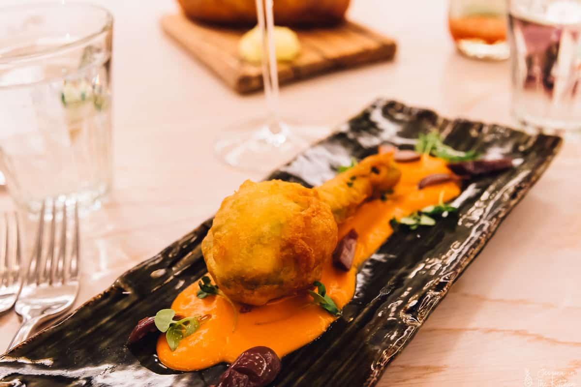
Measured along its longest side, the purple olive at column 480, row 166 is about 3.6 centimetres.
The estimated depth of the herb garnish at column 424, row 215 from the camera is 44.5 centimetres.
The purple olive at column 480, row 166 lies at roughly 47.7 centimetres from the camera.
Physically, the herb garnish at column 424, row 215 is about 3.5 centimetres in length.
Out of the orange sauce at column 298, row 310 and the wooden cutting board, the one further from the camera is the wooden cutting board.
